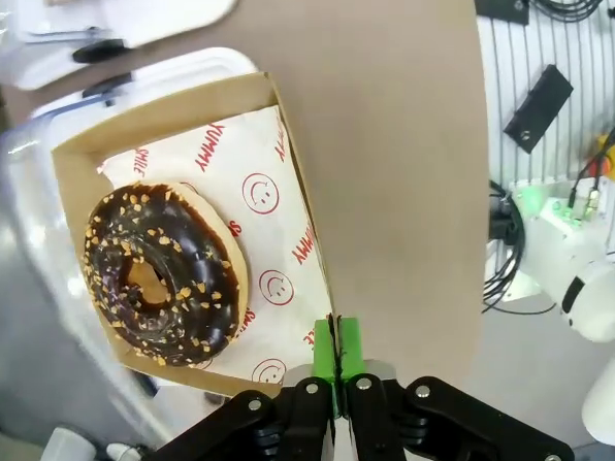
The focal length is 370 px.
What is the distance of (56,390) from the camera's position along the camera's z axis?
1965 mm

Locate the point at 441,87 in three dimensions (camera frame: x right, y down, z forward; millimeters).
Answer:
(145, -156, 370)

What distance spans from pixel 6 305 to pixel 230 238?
231.4cm

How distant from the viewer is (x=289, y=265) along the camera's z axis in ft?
0.497

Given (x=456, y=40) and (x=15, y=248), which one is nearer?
(x=456, y=40)

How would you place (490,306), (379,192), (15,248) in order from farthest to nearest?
(15,248)
(490,306)
(379,192)

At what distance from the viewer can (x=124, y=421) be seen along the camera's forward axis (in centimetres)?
205.7

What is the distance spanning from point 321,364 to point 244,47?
336mm

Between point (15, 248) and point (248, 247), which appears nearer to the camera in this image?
point (248, 247)

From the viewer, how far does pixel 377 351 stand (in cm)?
53.3

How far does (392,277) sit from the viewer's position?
0.477 metres

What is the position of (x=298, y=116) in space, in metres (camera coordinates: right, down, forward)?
(-0.009, -0.121, 0.385)

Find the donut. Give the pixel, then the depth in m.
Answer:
(160, 276), 0.151 m

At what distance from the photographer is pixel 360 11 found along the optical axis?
33.5cm

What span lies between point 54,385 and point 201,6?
2.585 m

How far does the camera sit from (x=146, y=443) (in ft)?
7.147

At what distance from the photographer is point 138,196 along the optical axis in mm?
142

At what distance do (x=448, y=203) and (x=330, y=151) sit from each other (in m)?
0.157
